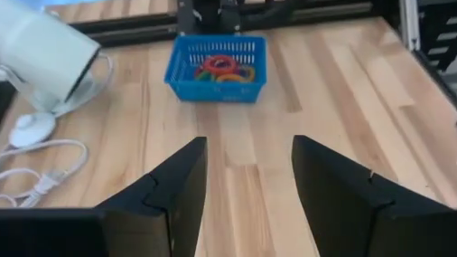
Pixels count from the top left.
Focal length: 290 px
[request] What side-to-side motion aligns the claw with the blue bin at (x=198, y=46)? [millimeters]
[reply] Left 62 mm.
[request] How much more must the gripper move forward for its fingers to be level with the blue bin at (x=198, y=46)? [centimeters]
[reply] 42.0 cm.
